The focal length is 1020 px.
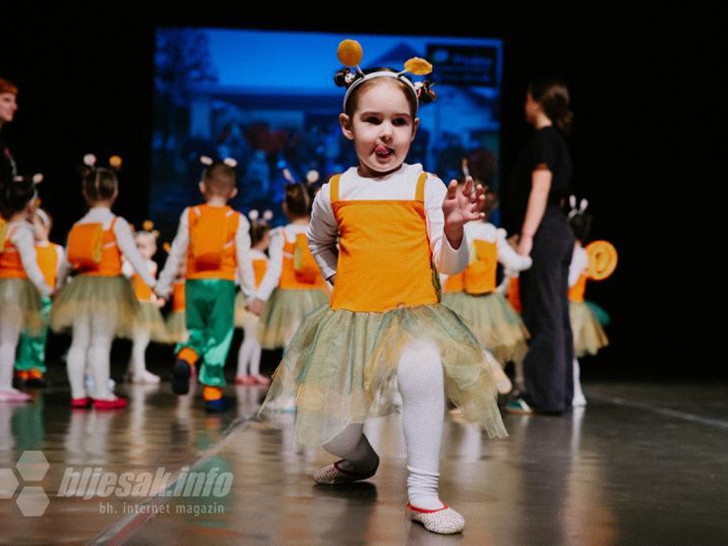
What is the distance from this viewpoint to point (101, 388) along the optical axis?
14.8ft

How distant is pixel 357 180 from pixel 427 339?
0.44 meters

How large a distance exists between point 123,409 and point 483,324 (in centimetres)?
173

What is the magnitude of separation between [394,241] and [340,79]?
0.44 meters

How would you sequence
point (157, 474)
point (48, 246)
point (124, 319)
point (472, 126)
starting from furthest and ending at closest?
point (472, 126), point (48, 246), point (124, 319), point (157, 474)

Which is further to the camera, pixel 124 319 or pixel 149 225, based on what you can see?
pixel 149 225

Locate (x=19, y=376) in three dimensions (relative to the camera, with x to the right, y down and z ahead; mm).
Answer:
(-1925, 580, 5690)

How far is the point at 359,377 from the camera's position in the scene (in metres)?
2.26

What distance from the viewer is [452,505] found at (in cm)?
237

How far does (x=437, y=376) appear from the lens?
222 centimetres

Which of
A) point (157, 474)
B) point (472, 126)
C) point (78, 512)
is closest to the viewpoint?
point (78, 512)

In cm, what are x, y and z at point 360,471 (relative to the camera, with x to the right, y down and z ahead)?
(-1, 51, 263)

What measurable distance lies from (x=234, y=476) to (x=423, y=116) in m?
5.68

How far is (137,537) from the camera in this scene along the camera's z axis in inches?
77.9

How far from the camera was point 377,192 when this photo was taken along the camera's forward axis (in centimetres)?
240

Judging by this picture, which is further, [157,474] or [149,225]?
[149,225]

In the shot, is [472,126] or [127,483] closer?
[127,483]

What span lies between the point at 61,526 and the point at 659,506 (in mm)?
1352

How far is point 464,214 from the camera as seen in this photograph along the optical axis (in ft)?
7.09

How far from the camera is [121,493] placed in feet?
7.96

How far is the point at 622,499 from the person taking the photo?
249cm

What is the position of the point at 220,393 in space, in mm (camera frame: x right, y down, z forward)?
(-622, 525, 4443)

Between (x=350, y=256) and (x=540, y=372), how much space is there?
7.81ft
